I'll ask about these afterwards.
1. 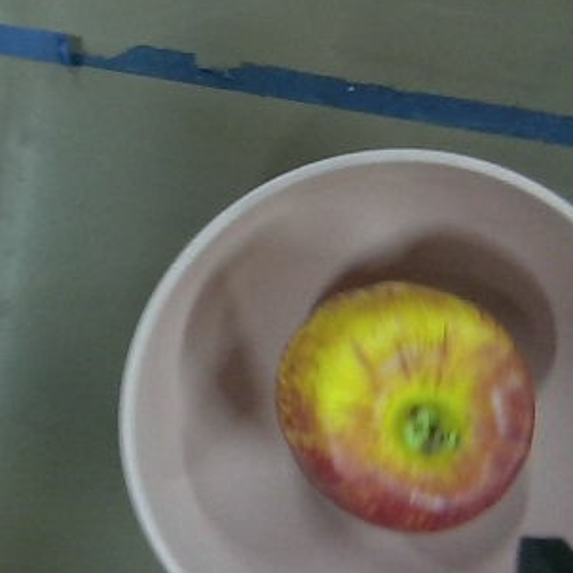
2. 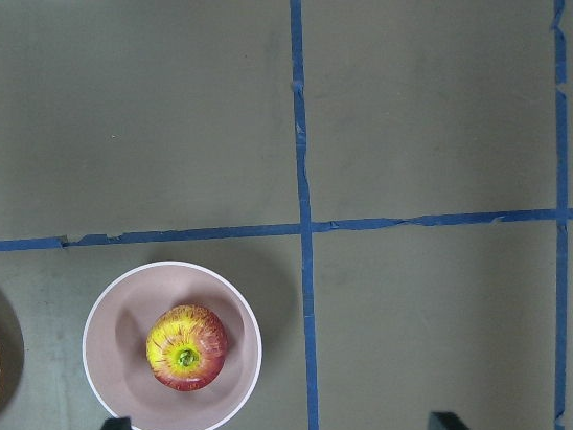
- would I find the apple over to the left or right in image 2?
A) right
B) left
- B
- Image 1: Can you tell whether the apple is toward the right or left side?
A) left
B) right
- B
